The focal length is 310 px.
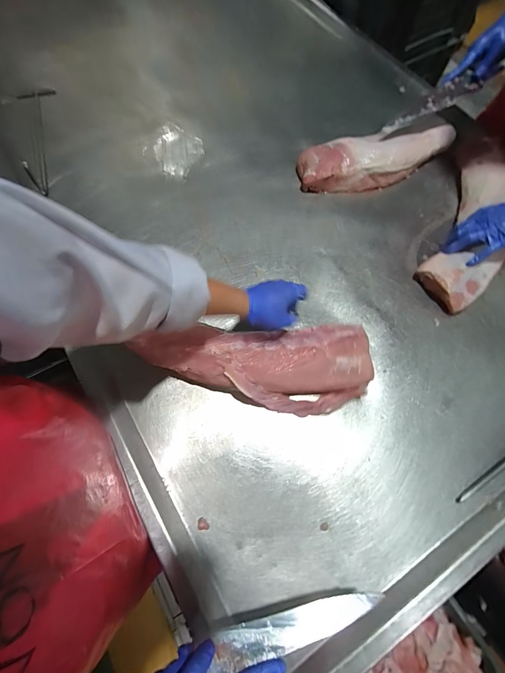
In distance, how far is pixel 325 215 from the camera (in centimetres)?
76.1

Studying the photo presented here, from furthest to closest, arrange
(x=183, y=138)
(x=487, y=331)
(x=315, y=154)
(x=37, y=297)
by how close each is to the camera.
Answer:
1. (x=183, y=138)
2. (x=315, y=154)
3. (x=487, y=331)
4. (x=37, y=297)

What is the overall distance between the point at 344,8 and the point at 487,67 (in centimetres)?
62.9

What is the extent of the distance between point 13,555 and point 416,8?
152.3 centimetres

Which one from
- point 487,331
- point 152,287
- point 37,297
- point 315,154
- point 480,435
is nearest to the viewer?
point 37,297

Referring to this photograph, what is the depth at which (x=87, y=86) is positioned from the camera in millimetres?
895

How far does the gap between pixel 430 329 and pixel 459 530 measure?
0.357m

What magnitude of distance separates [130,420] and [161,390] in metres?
0.074

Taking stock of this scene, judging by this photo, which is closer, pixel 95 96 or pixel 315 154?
pixel 315 154

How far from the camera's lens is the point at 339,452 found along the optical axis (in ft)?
1.792

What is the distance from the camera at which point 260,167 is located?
0.801 m

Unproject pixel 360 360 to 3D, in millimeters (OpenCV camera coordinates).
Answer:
(194, 44, 556)

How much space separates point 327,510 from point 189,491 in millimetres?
233

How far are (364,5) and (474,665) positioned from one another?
1829 mm

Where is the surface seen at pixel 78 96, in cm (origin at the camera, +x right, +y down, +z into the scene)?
(-48.0, -66.0, 88.7)

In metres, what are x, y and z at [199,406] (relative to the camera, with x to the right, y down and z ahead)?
(-0.098, 0.131, 0.573)

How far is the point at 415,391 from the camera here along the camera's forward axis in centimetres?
58.4

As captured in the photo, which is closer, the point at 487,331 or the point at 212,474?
the point at 212,474

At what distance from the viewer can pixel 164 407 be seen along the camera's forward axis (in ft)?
1.864

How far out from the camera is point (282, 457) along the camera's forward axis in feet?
1.762

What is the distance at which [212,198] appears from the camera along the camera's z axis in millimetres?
763

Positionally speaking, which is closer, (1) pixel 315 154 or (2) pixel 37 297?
(2) pixel 37 297

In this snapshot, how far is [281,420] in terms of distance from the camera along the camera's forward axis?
566 millimetres
